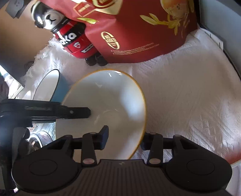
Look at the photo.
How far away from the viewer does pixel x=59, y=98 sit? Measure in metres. 0.221 metres from the camera.
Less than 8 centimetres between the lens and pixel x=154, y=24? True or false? False.
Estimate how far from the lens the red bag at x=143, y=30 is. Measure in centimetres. Roughly 15.6 centimetres.
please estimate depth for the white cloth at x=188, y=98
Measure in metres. Estimated at 0.156 metres.
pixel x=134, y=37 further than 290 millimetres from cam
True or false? False.
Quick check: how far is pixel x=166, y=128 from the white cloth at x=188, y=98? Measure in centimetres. Just about 6.0 centimetres.
